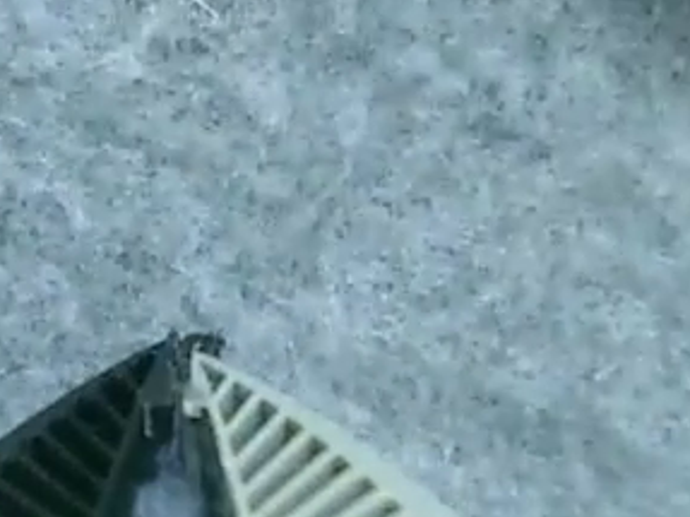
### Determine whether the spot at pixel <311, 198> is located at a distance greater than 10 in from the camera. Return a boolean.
False

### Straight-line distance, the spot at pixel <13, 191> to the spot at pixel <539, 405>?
About 2.7 in.

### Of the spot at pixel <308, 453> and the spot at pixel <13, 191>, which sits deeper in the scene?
The spot at pixel <13, 191>.

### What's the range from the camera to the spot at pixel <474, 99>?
About 5.2 in.

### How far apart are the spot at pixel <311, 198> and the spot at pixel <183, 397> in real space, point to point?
About 1.1 in.

